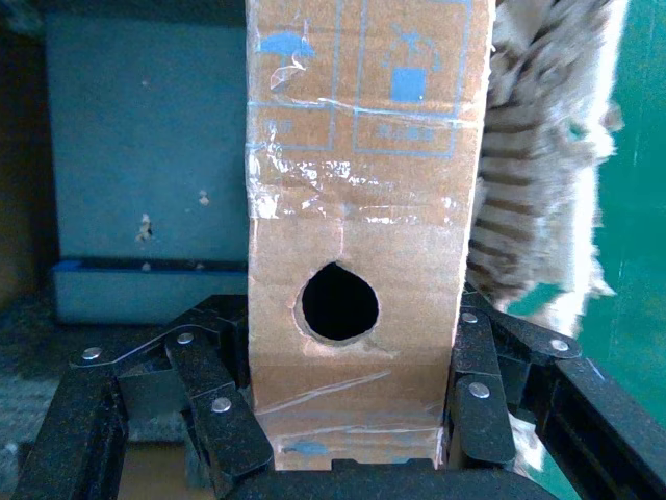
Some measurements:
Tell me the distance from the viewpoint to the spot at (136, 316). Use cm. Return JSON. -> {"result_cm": 32.7}
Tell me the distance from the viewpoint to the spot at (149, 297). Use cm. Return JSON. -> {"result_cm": 32.7}
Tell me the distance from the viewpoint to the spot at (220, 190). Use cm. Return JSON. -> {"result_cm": 34.0}
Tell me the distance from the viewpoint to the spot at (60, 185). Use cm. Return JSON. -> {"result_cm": 32.7}
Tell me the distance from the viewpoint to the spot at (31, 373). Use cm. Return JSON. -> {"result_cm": 26.5}
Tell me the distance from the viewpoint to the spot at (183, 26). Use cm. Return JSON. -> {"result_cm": 31.3}
